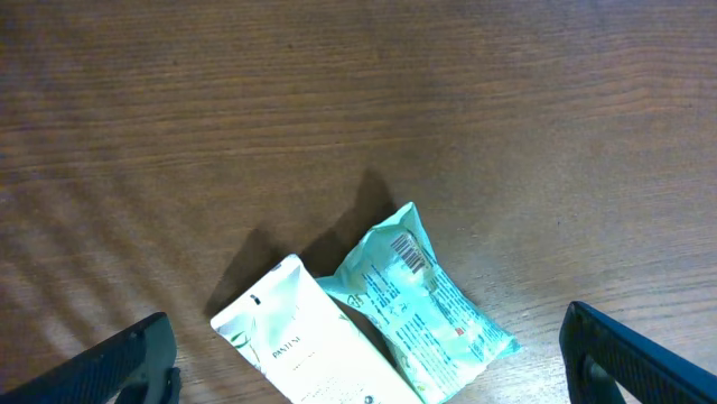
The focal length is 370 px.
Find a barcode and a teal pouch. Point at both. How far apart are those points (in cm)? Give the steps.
Barcode: at (404, 246), depth ~ 22.0 cm
Teal pouch: at (389, 281), depth ~ 21.5 cm
Gap in the image plane ~ 2.2 cm
Depth gap = 22.0 - 21.5 = 0.5 cm
Total distance = sqrt(gap in the image plane**2 + depth gap**2) = sqrt(2.2**2 + 0.5**2) = 2.3 cm
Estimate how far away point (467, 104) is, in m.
0.24
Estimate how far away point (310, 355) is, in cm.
22.0
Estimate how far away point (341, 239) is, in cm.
24.1
